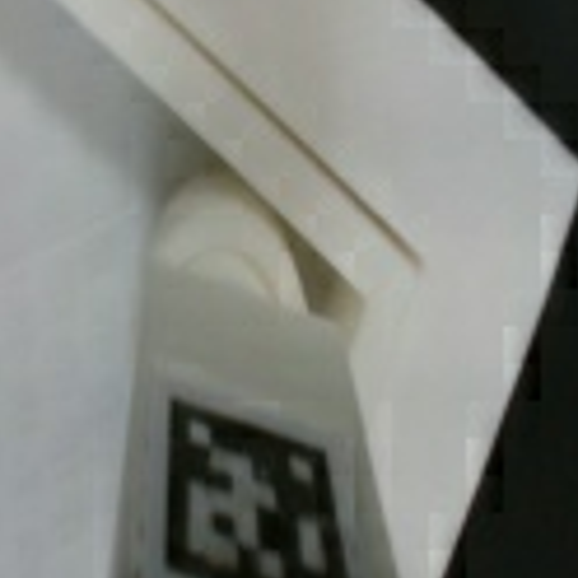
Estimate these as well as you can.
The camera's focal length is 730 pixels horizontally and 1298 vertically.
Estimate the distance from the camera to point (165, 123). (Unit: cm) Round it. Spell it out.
Fifteen centimetres.
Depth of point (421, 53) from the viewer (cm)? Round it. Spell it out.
Twelve centimetres.
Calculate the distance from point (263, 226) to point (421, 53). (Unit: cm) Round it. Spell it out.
Three centimetres.
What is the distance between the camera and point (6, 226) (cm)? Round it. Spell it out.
Fifteen centimetres.
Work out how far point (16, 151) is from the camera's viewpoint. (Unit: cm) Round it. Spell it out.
Fifteen centimetres.
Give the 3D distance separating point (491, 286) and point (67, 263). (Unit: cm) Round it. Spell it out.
Eight centimetres.
